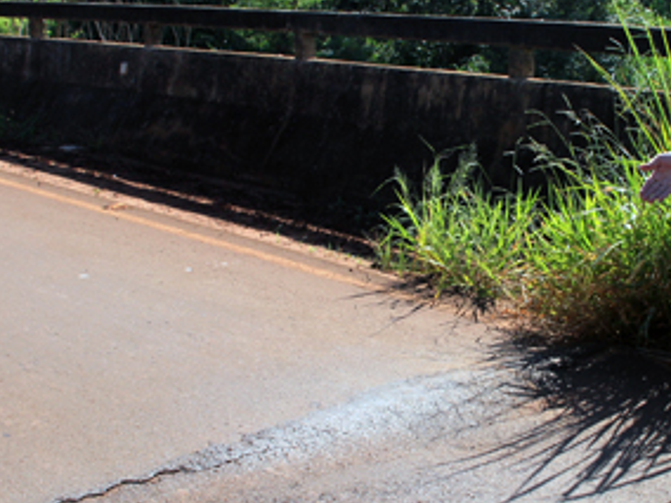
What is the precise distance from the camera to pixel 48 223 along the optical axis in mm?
7755

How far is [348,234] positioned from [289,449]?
11.9 feet

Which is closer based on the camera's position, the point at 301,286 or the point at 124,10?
the point at 301,286

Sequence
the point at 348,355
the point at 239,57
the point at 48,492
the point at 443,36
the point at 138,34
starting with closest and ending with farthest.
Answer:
the point at 48,492 < the point at 348,355 < the point at 443,36 < the point at 239,57 < the point at 138,34

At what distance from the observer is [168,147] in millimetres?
9690

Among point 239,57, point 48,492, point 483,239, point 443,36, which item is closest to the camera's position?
point 48,492

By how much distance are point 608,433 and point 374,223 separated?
146 inches

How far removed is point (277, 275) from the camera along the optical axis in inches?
257

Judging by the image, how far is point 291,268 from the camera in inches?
263

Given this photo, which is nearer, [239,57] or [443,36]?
[443,36]

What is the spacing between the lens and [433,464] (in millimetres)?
3916

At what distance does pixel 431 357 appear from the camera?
5.04 m

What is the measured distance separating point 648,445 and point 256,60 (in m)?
5.67

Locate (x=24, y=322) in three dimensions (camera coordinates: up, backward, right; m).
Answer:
(-0.33, -5.56, -1.44)

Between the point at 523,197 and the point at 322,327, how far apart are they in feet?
6.29

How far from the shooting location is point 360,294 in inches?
242

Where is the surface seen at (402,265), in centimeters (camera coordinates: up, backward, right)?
(-8, -653, 38)

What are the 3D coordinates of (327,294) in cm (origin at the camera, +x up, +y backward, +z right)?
(-22, -614, -4)

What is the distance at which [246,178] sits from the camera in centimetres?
888

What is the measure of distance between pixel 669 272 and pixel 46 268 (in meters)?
3.45

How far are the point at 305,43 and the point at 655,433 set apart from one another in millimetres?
5154

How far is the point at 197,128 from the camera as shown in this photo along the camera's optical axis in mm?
9472

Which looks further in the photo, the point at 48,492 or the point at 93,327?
the point at 93,327
